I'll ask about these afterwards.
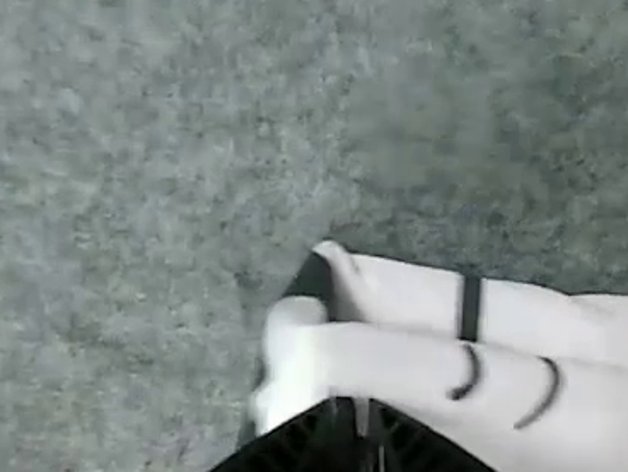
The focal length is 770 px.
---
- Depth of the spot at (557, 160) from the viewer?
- About 14.1 centimetres.
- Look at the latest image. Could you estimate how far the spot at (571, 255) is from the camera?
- About 14.5 centimetres.
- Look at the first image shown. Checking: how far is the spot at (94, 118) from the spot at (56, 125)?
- About 0.7 centimetres.
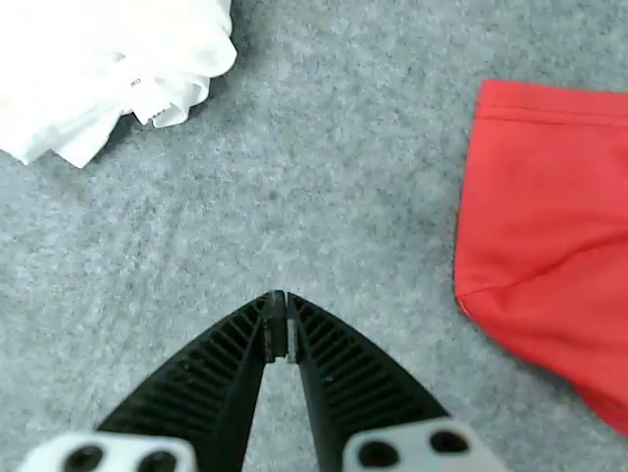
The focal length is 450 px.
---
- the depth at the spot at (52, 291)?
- About 20.4 centimetres.
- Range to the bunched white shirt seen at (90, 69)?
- About 17.4 centimetres.
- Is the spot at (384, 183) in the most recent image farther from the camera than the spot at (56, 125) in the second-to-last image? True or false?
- True.
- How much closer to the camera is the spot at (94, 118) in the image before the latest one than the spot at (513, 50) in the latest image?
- 6.4 centimetres.
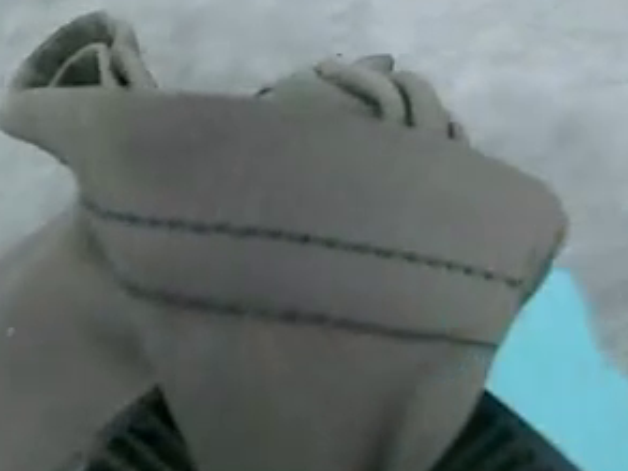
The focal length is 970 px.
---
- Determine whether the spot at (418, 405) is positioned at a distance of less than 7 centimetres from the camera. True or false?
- False.
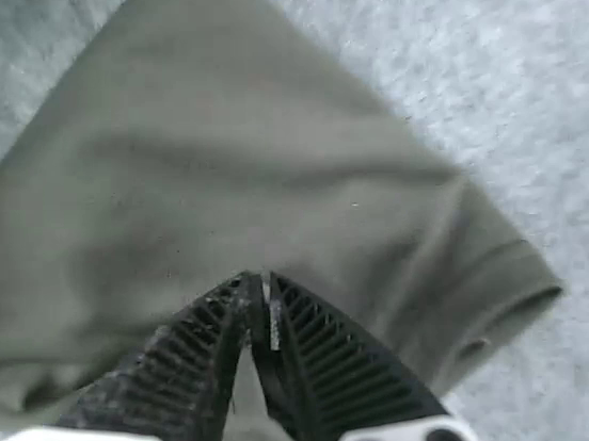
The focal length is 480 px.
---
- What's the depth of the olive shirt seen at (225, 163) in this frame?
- About 18.2 centimetres.
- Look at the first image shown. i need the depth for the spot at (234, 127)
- About 14.2 centimetres.
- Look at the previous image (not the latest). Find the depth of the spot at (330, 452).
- About 10.2 centimetres.
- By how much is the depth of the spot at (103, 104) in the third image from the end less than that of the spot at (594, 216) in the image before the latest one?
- 8.3 centimetres.
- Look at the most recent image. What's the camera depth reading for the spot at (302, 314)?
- About 11.5 centimetres.
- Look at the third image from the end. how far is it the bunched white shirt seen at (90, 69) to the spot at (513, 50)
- About 18.4 centimetres.
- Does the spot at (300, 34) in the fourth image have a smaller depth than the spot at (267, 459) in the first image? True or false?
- False.
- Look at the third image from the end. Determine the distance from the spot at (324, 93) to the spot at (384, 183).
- About 4.9 centimetres.
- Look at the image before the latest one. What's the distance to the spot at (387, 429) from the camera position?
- About 10.2 centimetres.
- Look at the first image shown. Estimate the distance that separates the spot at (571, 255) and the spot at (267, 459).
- About 7.3 centimetres.
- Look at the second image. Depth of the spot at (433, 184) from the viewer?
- About 21.0 centimetres.
